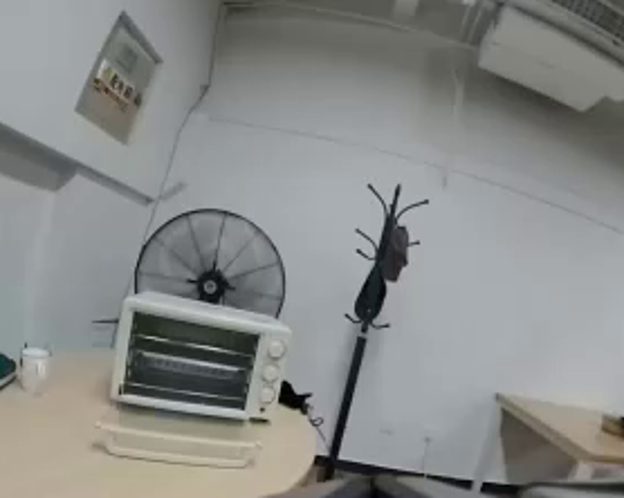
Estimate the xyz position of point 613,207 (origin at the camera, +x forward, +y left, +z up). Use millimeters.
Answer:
(1957, -2185, 413)

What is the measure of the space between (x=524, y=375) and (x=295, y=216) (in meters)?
1.83

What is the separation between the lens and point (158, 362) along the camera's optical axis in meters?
0.80

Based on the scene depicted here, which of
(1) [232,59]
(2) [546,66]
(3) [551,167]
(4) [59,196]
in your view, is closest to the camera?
(4) [59,196]

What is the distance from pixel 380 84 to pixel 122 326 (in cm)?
214.9

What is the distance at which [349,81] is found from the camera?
2235mm

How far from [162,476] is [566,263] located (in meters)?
2.48

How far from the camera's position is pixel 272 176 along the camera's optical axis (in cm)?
217.4

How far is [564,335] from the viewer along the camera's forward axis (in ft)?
6.10

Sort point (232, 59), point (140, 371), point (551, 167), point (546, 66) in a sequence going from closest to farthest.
point (140, 371), point (546, 66), point (551, 167), point (232, 59)

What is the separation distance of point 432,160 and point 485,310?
1031 mm

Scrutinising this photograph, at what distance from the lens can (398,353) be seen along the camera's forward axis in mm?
1944

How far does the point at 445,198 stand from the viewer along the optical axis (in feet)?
6.78

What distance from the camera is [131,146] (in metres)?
1.80

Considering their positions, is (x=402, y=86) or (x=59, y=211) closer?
(x=59, y=211)

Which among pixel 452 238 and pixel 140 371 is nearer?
pixel 140 371

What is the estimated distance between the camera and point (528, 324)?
6.223 feet

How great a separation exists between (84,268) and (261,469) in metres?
1.60

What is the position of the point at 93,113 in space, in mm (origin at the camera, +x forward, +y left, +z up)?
(1496, 1034, 670)

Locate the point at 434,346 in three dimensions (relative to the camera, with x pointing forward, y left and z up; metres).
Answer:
(1.932, -0.753, -0.592)

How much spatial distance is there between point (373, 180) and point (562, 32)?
56.92 inches

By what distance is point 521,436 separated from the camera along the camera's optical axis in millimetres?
1780

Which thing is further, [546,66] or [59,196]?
[546,66]
